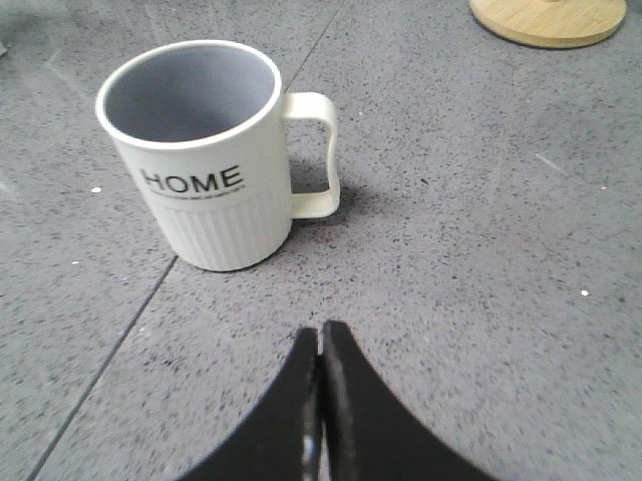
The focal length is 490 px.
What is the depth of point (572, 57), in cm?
39.0
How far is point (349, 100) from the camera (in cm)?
37.2
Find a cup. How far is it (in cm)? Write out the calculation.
Location: (193, 112)
Opposite edges: (176, 43), (286, 236)
Size in the image = √((286 - 176)² + (236 - 43)²) = 222 px
True size ≈ 11.5 cm
Distance from the camera = focal length × true size / size in the image = 490 × 11.5 / 222 = 25.4 cm
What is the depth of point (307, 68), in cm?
40.2
